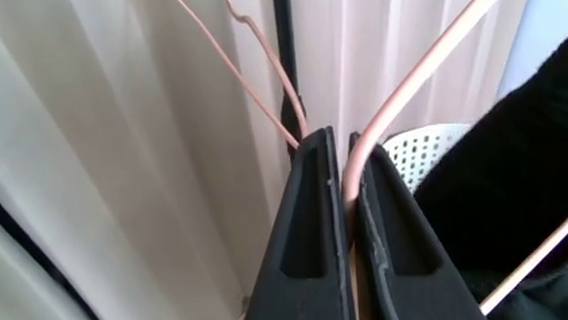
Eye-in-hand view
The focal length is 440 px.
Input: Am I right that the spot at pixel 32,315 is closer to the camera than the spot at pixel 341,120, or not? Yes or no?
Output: Yes
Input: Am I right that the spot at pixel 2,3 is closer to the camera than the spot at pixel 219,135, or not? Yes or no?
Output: Yes
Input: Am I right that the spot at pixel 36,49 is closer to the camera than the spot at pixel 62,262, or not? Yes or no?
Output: Yes
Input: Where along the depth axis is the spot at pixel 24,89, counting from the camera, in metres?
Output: The spot at pixel 24,89 sits about 0.547 m away.
